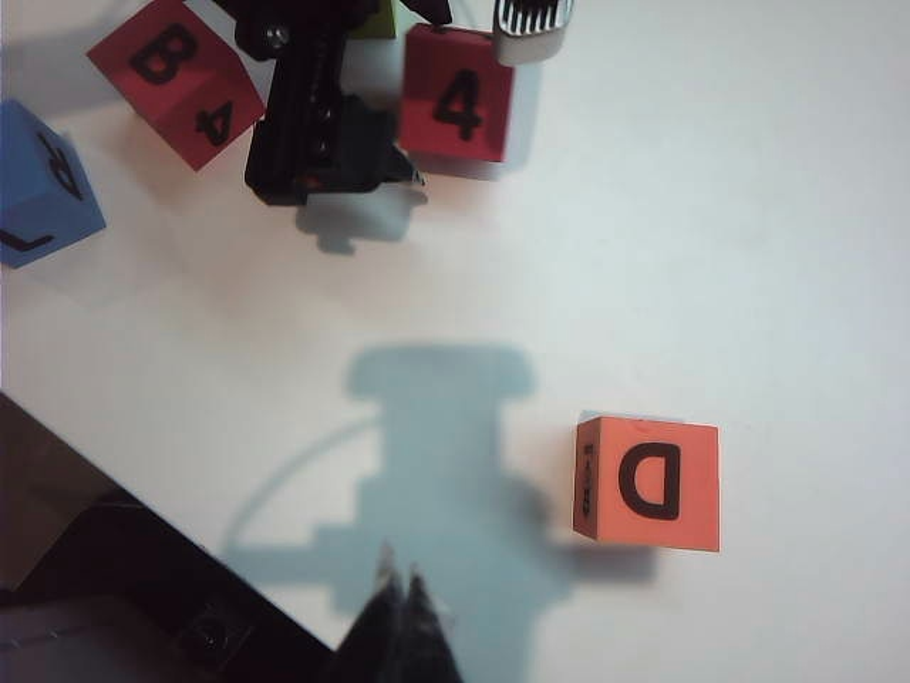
- Work out which of the red block at (181, 77) and the lime-green block at (380, 24) is closer to the camera.
= red block
- need distance the red block at (181, 77) to the orange block at (646, 473)
Report lengths in metres.
= 0.274
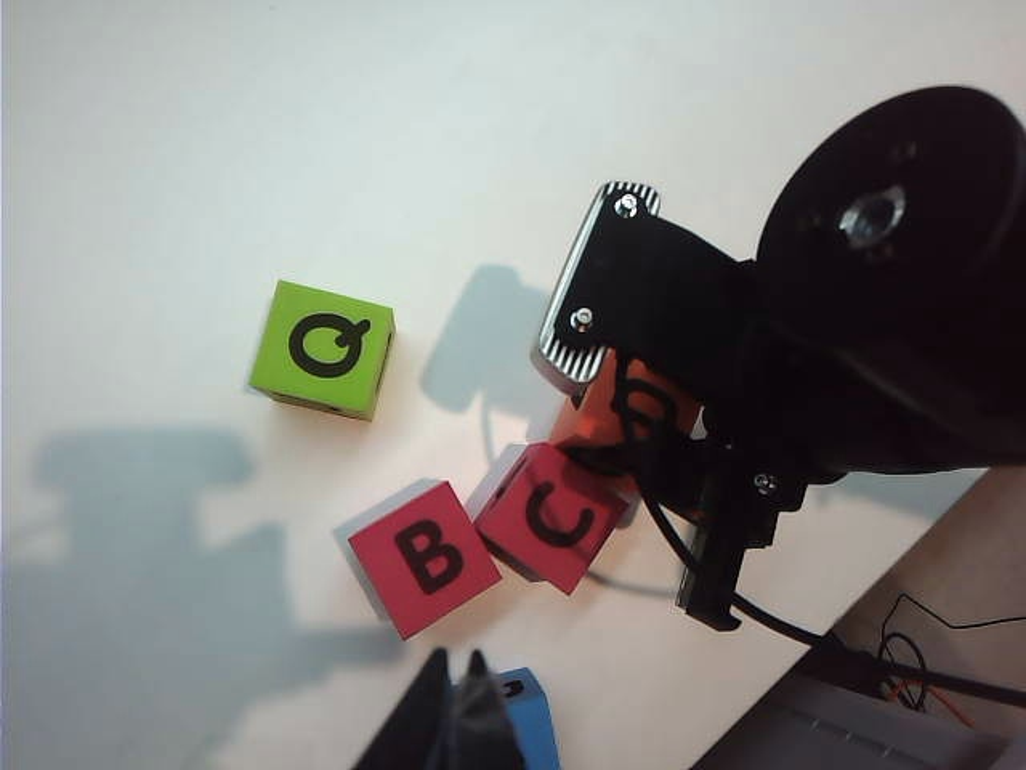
- need distance the lime-green cube at (326, 344) to the red block at (425, 560)
Report lengths in metres.
= 0.106
